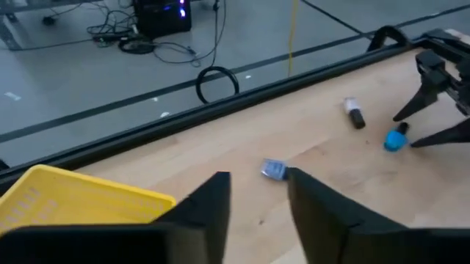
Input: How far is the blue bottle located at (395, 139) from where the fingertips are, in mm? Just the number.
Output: 323
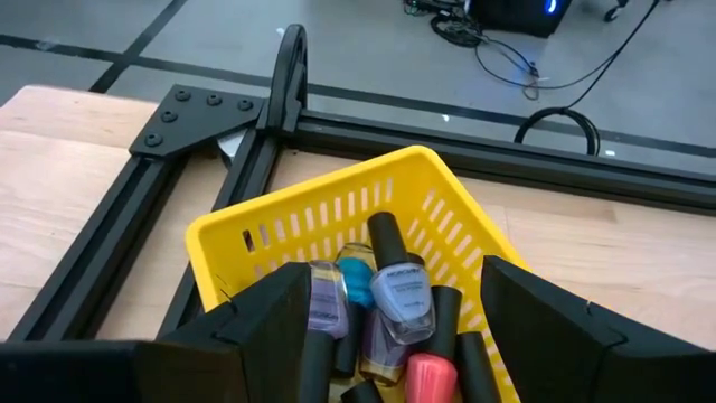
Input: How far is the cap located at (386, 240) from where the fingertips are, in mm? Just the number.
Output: 62
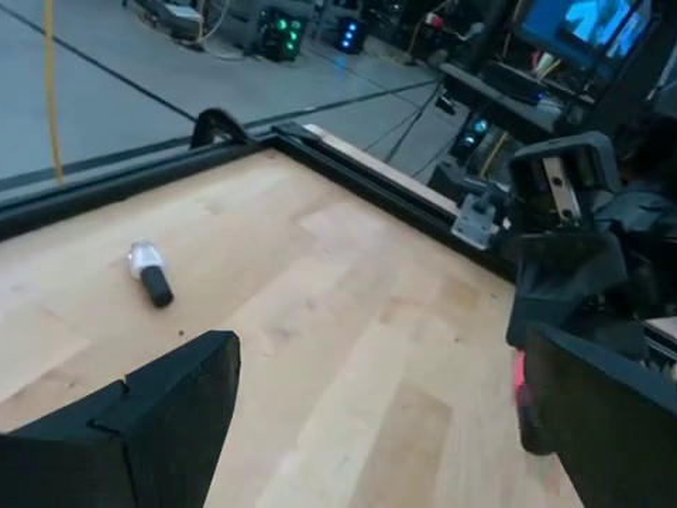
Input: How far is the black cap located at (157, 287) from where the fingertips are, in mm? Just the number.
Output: 263
